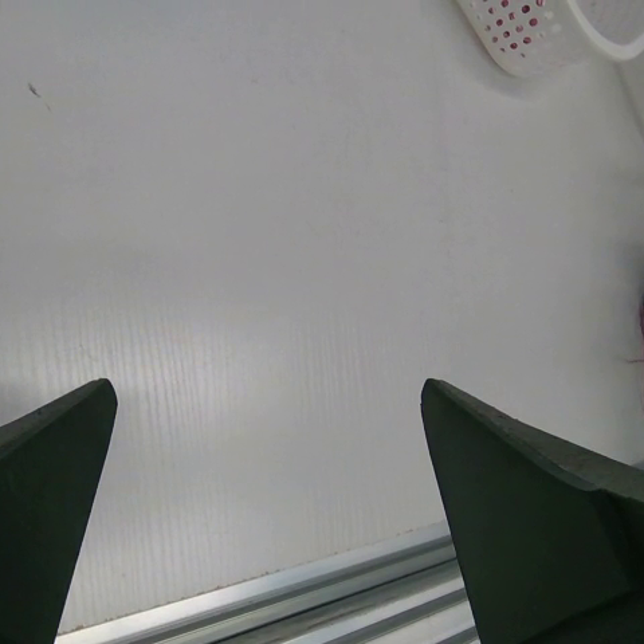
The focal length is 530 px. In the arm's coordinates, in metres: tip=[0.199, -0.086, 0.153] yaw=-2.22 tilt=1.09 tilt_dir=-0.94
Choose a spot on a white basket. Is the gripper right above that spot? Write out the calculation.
White basket: pixel (531, 36)
Going straight down, the gripper lands at: (114, 400)
Gap right in the picture ≈ 0.298 m
Gap up in the picture ≈ 0.283 m
Picture right, in the arm's axes = (cos(yaw), sin(yaw)) = (cos(-2.22), sin(-2.22)) = (-0.605, -0.797)
Picture up, in the arm's axes = (-sin(yaw), cos(yaw)) = (0.797, -0.605)
Move = gap right × picture right + gap up × picture up = 0.298 × (-0.605, -0.797) + 0.283 × (0.797, -0.605) = (0.045, -0.409) m
Target = tip + move = (0.199, -0.086) + (0.045, -0.409) = (0.244, -0.495) m
Distance to move = √(0.045² + (-0.409)²) = 0.411 m
Lined up (within 0.02 m)? 0.411 ≥ 0.02, so no
